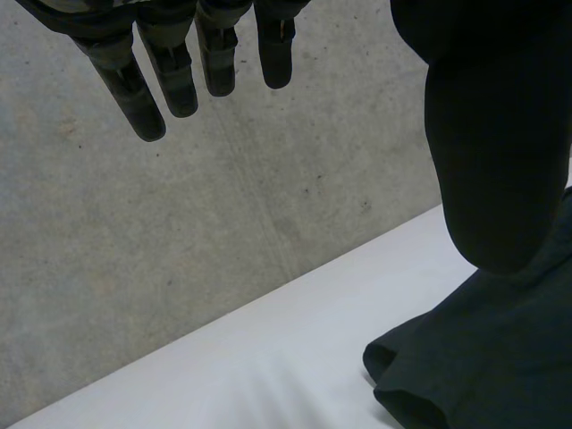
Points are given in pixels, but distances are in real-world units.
Between the spot at 157,168 and the spot at 155,264, what's the distance? Roughly is fine. Reply in plain English. About 7 inches.
The spot at 416,68 is less than 10 inches from camera, true? no
Along the viewing direction, how far away is the spot at 8,274? Roughly is fine. Reply in plain English. The depth is 22 inches.
